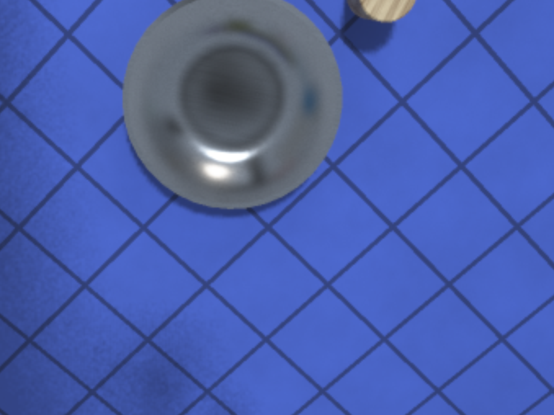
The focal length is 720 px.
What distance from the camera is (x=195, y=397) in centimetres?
46.3

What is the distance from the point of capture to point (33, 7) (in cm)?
38.7

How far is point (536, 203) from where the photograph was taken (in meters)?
0.442

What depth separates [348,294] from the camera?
1.477 ft

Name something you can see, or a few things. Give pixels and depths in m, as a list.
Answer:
- bowl [232, 98]: 0.406 m

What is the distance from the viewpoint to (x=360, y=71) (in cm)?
41.1

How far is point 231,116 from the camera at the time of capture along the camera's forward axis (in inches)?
16.09

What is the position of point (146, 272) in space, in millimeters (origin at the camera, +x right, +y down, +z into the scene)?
(-80, 40, 436)

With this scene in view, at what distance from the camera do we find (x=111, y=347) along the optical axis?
449 mm

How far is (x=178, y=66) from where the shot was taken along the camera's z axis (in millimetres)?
397

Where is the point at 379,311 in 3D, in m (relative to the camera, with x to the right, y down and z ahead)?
(0.064, 0.065, 0.455)
